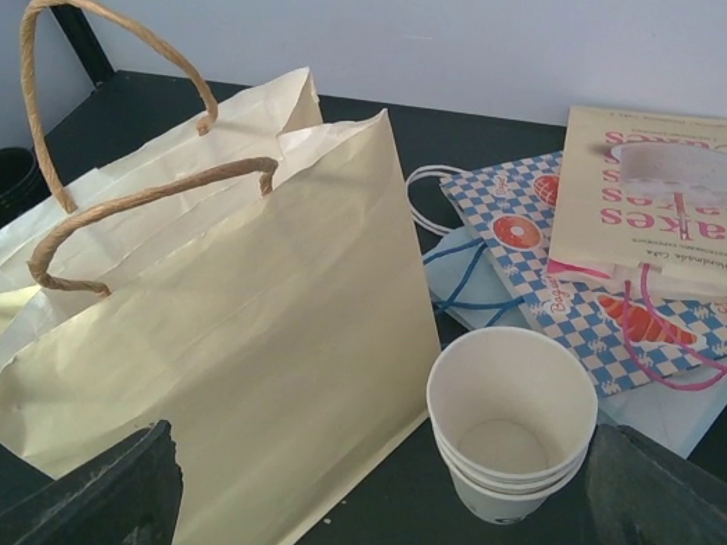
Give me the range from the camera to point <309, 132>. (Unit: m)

Its depth is about 0.253 m.

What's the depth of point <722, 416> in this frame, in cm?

It's 40.2 cm away.

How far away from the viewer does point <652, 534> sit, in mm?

75 mm, roughly.

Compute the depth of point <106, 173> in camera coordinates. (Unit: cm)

26.1 cm from the camera.

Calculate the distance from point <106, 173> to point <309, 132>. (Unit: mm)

I'd say 100 mm.

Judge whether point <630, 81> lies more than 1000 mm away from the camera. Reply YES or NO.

NO.

